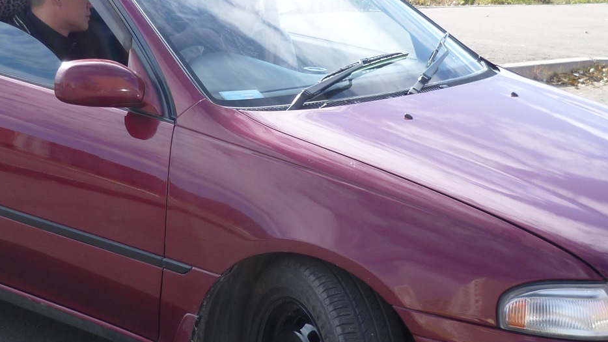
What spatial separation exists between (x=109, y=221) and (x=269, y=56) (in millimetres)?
727

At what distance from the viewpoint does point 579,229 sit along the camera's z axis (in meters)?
2.60

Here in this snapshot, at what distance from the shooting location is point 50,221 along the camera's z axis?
3.27 m

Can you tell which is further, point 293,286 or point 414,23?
point 414,23

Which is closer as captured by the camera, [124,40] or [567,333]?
[567,333]

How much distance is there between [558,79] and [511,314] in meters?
7.87

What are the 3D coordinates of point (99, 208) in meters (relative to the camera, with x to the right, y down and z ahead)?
(-0.62, 0.11, 3.15)

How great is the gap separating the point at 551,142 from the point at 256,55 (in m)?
0.93

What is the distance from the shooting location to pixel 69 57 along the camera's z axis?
3.40 meters

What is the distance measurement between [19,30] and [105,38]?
1.29 ft

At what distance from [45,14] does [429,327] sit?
1.75 metres

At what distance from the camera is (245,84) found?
3159mm

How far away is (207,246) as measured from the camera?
2936mm

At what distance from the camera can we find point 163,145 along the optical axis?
3022mm

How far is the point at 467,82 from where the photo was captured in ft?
12.1

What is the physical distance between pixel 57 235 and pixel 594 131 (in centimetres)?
172

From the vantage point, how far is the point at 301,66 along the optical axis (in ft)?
11.0

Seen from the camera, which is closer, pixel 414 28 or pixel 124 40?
pixel 124 40

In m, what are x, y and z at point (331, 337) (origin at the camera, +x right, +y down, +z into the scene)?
(0.07, 0.43, 2.73)

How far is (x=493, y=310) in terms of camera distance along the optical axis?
2.52 m

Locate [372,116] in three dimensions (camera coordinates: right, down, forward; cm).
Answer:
(20, -16, 310)

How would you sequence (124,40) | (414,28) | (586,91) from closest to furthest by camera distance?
(124,40)
(414,28)
(586,91)

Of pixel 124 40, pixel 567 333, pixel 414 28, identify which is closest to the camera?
pixel 567 333
